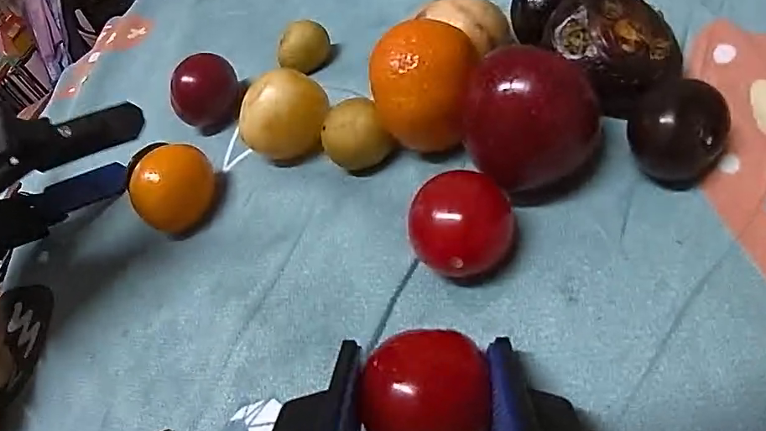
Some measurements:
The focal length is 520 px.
### Imagine a barrier running down the left edge of the frame. Which would be nearer to it sideways, the brown passion fruit at x=612, y=34 or the small red fruit at x=426, y=407? Answer in JSON.
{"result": "the small red fruit"}

### Scanning the photo from the right edge inward, does the brown passion fruit at x=612, y=34 show up earlier than the small red fruit at x=426, y=407? Answer in JSON.
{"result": "yes"}

### Of the two upright gridlines in a rule-of-thirds overlay, which one, right or left, is closer to the large dark red fruit at x=533, y=118? Answer in JSON.
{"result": "right"}

### To drag a selection box from the center of the large dark red fruit at x=533, y=118 to the center of the small red fruit at x=426, y=407 in top-origin pixel coordinates, would the y displacement be negative or positive? Answer in JSON.
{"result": "positive"}

### Suppose the large dark red fruit at x=533, y=118 gets nudged to the left in the picture; would it end up more centred? Answer in JSON.
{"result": "yes"}

